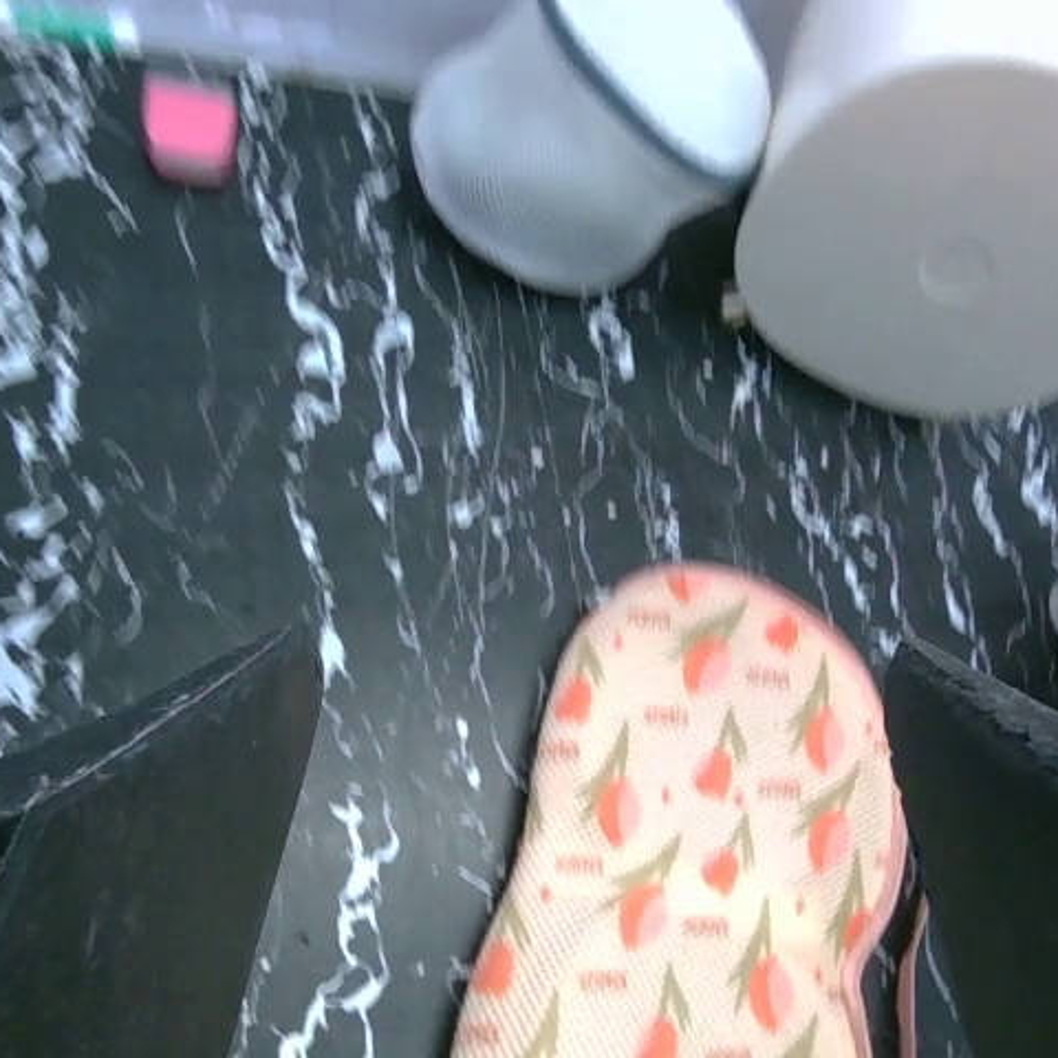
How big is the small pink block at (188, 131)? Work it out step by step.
Real size ≈ 4.5 cm
Edges: (144, 131), (236, 131)
Size in the image = 236 − 144 = 92 px
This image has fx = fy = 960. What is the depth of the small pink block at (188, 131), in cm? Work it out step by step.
Depth = focal length × real size ÷ size in the image = 960 × 4.5 ÷ 92 = 47.0 cm
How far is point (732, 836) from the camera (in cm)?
43.8
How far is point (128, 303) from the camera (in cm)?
45.9
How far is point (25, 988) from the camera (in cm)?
7.6
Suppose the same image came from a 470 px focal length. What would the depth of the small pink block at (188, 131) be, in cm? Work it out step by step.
Depth = focal length × real size ÷ size in the image = 470 × 4.5 ÷ 92 = 23.0 cm
